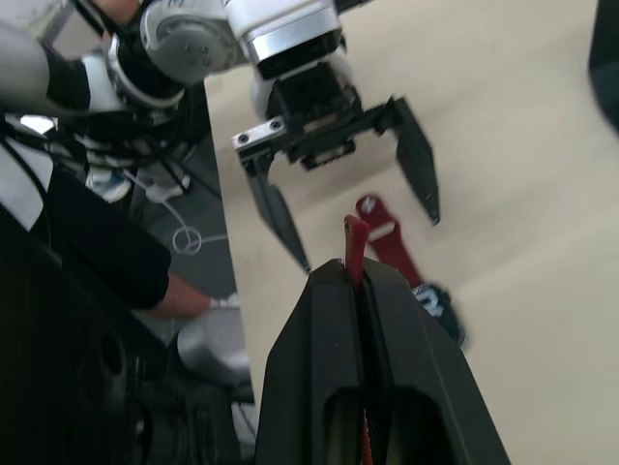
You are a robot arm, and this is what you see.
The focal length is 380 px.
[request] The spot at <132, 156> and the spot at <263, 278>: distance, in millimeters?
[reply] About 189 mm
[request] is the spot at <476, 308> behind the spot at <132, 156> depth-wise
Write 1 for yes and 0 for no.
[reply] 0
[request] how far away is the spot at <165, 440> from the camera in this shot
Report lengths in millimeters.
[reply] About 273 mm
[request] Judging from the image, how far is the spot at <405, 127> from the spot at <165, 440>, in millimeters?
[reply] About 271 mm
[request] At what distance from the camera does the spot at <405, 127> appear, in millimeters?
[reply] About 208 mm
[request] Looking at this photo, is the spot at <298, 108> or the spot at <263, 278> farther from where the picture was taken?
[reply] The spot at <263, 278>
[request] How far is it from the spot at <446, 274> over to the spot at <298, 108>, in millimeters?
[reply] About 126 mm
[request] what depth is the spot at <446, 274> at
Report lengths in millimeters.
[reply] About 219 mm
